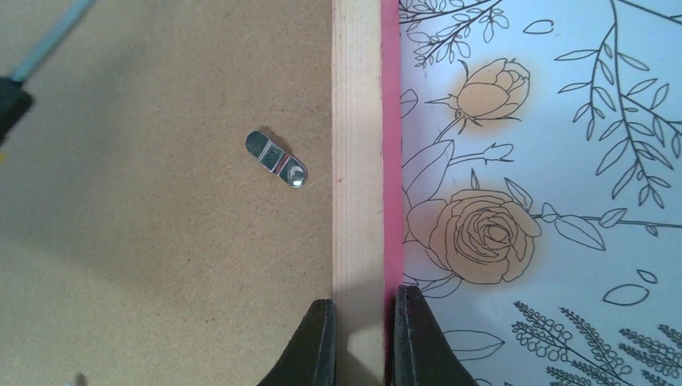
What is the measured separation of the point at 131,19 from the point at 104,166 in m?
0.061

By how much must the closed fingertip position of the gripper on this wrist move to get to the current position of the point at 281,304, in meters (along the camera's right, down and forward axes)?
(-0.021, 0.000, 0.011)

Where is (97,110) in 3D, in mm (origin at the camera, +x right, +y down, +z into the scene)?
(-102, -36, 143)

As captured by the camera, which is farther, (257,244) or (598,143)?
(257,244)

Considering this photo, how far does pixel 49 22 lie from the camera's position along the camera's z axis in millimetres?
162

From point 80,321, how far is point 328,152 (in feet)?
0.416

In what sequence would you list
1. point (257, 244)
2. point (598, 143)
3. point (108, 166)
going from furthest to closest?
1. point (108, 166)
2. point (257, 244)
3. point (598, 143)

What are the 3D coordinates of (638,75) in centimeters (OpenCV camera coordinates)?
(7.1, -2.9, 8.2)

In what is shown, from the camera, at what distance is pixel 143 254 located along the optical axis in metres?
0.128

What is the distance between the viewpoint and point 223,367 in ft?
0.372

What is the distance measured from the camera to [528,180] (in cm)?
9.0

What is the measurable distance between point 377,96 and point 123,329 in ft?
0.419

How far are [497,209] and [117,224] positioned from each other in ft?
0.447

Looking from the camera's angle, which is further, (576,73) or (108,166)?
(108,166)

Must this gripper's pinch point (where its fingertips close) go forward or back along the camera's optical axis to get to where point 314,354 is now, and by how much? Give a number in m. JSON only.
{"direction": "back", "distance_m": 0.031}

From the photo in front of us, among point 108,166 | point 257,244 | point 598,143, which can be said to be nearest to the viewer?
point 598,143

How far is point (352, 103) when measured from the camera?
0.088 metres

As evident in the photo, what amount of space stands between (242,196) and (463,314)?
0.248 ft

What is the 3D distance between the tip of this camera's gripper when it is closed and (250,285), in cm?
3.5

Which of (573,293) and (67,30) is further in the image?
(67,30)

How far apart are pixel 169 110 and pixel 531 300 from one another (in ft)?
0.433

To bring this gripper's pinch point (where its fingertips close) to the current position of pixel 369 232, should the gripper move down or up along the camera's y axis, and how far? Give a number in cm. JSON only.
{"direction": "up", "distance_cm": 2.5}

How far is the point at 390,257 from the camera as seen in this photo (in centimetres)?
8.9

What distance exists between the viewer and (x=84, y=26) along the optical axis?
15.0 centimetres

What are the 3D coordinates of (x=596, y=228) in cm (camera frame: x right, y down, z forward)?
(6.2, 0.8, 8.4)

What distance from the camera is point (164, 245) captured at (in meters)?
0.124

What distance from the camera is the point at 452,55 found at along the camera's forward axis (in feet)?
0.329
